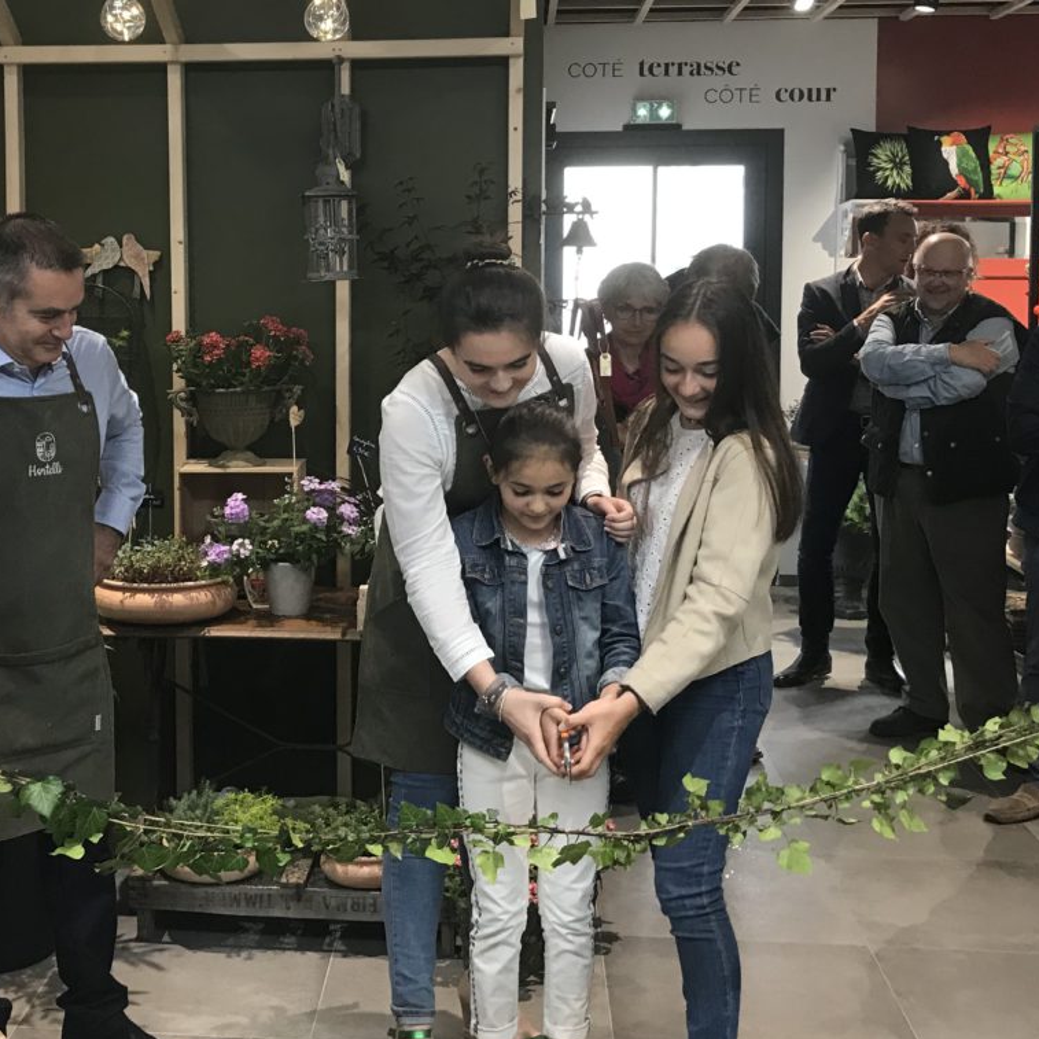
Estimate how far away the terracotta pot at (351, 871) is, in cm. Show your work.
Edges: (319, 869), (383, 869)
Real span ≈ 14.7 cm
Span in pixels = 383 - 319 = 64 px
Focal length ≈ 1740 px
Distance = focal length × real span / span in pixels = 1740 × 14.7 / 64 = 399.7 cm
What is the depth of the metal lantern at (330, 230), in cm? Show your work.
Edges: (327, 163), (334, 281)
Real span ≈ 30.8 cm
Span in pixels = √((334 - 327)² + (281 - 163)²) = 118 px
Distance = focal length × real span / span in pixels = 1740 × 30.8 / 118 = 454.2 cm
